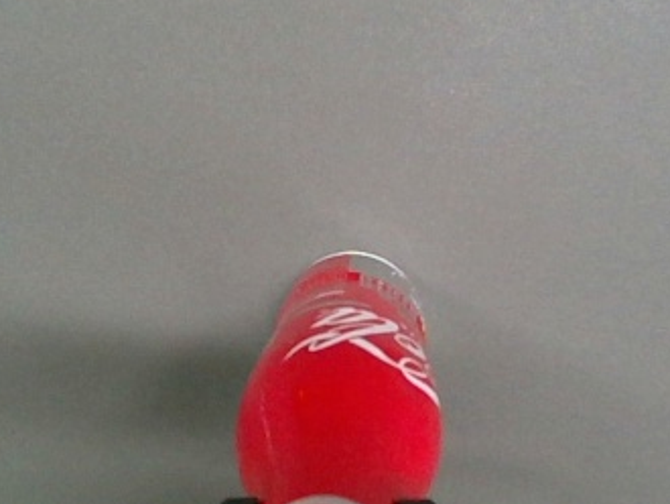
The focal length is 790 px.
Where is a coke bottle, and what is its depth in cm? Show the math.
Location: (342, 425)
Edges: (244, 481), (430, 483)
Size in the image = √((430 - 244)² + (483 - 481)²) = 186 px
True size ≈ 3.8 cm
Distance = focal length × true size / size in the image = 790 × 3.8 / 186 = 16.1 cm
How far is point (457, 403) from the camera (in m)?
0.30
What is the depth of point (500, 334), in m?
0.30
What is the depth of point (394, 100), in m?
0.28
